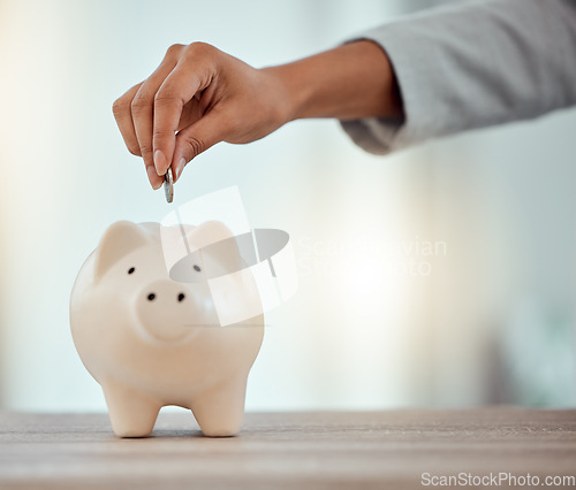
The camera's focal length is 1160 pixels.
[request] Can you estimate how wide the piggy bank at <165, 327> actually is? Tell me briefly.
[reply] About 111 mm.
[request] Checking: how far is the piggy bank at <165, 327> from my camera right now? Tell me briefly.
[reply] Roughly 663 mm from the viewpoint.
